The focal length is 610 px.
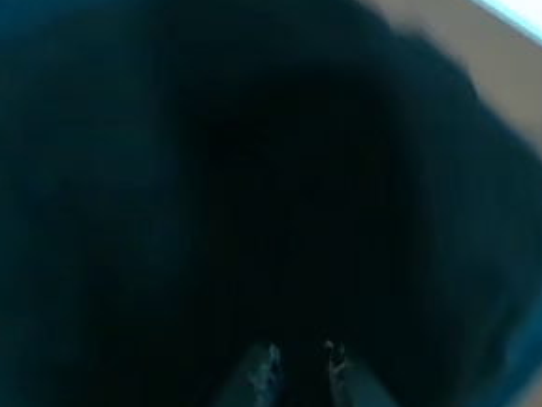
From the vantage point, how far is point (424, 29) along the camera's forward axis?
0.423 metres

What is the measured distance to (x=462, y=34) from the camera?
43.1 cm

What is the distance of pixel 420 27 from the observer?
42.3 centimetres

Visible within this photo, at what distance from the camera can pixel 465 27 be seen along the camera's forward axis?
43.5cm

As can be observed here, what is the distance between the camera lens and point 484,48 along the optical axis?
0.433 metres
